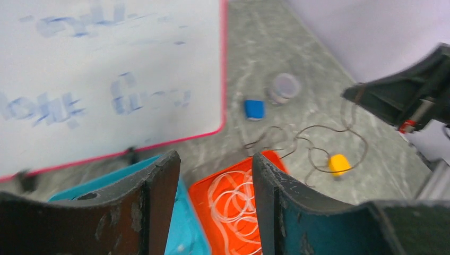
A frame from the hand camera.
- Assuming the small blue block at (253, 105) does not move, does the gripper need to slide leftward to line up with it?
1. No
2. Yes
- 1.
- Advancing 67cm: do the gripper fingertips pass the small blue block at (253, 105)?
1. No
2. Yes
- 2.
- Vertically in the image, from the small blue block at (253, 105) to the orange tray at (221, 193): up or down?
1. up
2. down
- 2.
